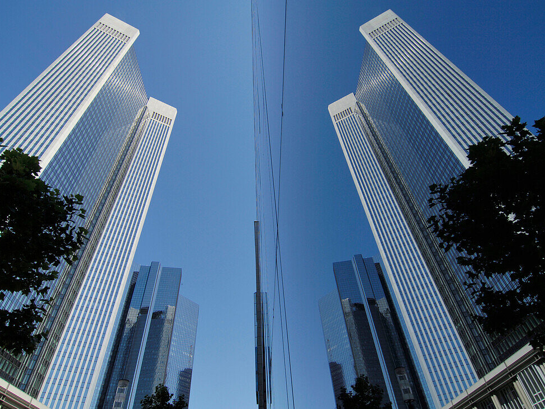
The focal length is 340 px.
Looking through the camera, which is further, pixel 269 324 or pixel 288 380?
pixel 269 324

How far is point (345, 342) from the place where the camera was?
880 cm

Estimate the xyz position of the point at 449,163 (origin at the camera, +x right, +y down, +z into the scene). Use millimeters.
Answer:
(31631, -7302, 62073)

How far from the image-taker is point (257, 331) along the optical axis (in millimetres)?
13138

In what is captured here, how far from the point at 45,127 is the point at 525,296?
90903 mm

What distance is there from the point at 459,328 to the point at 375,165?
39238mm

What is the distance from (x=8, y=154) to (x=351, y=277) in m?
8.30

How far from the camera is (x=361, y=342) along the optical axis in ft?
34.0

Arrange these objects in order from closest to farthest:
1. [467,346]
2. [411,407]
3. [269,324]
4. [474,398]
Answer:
[411,407], [269,324], [474,398], [467,346]

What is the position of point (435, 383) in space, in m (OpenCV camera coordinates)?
(34.27, 37.71, 72.95)

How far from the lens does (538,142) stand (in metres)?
6.50

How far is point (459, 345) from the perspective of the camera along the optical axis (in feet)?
248

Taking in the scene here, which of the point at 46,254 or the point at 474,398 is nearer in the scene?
the point at 46,254

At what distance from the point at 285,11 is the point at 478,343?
76.8 m

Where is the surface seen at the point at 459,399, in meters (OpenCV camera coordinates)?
(22.41, 23.37, 41.64)

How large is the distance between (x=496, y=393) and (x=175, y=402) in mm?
28404

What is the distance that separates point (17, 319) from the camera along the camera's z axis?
7.78 meters

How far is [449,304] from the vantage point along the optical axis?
77.1 m

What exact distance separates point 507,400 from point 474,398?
219 inches

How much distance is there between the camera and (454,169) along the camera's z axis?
60.4 meters

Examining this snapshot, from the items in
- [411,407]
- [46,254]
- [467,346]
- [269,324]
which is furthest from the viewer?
[467,346]

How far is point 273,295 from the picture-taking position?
1474cm

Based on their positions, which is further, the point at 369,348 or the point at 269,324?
the point at 269,324
